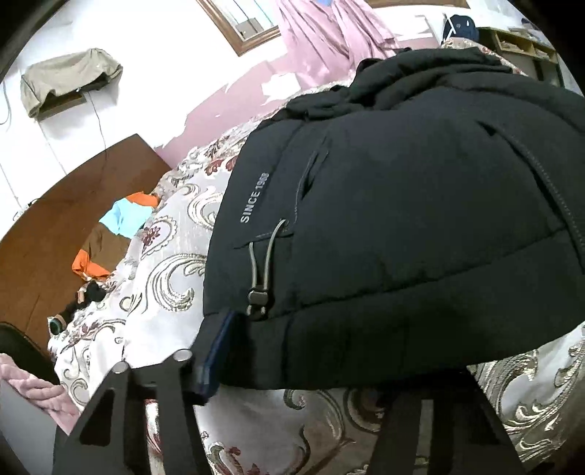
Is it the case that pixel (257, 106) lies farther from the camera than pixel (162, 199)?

yes

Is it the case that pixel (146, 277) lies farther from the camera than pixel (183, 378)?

yes

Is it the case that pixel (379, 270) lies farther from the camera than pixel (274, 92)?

no

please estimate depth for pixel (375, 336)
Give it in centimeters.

8.4

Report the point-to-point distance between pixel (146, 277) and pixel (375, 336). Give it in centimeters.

17.3

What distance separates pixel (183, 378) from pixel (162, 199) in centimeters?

105.4

